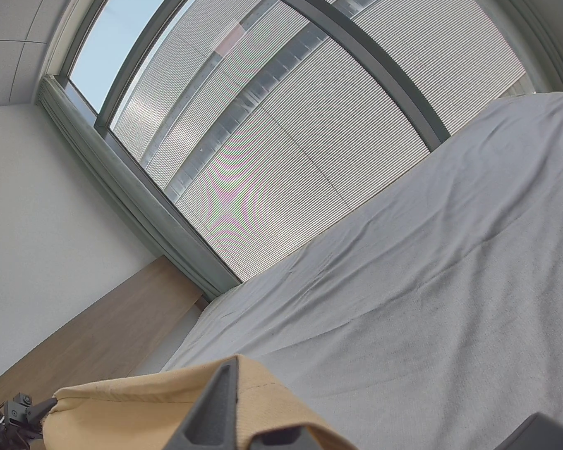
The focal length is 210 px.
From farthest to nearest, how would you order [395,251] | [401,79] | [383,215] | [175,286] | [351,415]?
[175,286] > [401,79] > [383,215] > [395,251] > [351,415]

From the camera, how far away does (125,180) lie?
1.153 metres

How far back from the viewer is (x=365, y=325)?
1.160 ft

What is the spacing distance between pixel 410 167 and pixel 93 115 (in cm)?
228.2

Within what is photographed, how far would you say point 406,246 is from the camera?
0.468 metres

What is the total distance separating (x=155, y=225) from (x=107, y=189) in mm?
489

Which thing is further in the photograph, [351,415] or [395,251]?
[395,251]

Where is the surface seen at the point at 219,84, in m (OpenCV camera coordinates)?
(-0.321, -0.813, 1.078)

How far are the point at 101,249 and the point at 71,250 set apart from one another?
0.194m

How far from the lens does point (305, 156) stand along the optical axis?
1.123m

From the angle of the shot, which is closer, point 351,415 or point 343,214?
point 351,415

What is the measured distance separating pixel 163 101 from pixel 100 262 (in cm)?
110.3

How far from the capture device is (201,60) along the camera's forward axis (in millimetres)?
1048

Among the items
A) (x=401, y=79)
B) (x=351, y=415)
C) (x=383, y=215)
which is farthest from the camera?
(x=401, y=79)

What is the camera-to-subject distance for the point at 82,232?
98.1 cm

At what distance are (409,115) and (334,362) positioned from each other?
110.6 centimetres

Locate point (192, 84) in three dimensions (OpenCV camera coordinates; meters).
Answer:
(-0.493, -0.864, 1.098)

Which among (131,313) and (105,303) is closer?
(105,303)

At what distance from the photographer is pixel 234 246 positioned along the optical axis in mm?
1346

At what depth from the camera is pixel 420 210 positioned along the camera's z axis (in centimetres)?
55.0

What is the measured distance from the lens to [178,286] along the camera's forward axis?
123.4 cm

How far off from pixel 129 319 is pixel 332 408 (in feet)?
3.574

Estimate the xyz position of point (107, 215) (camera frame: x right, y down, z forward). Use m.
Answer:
(-1.216, -0.095, 1.205)
